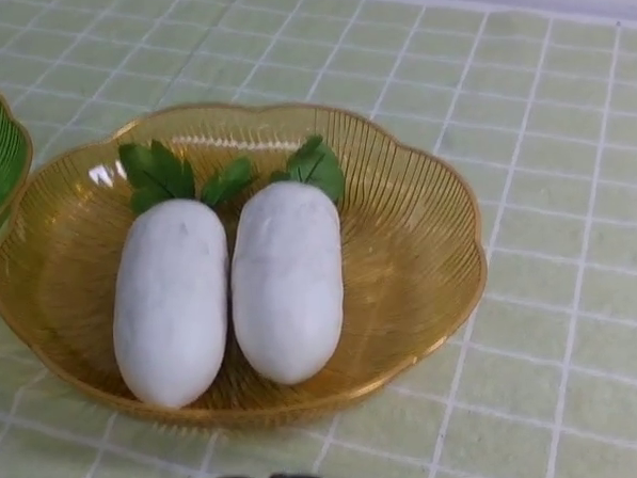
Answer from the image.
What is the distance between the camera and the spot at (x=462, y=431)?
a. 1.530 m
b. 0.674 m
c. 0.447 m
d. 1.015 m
c. 0.447 m
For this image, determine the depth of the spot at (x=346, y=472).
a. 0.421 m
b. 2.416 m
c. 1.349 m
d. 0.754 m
a. 0.421 m
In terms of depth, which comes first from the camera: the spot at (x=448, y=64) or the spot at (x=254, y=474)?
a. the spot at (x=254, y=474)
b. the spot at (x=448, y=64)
a. the spot at (x=254, y=474)
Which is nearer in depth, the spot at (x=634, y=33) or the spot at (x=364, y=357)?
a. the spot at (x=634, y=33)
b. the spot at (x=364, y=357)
b. the spot at (x=364, y=357)
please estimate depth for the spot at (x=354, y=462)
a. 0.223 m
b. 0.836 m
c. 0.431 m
c. 0.431 m
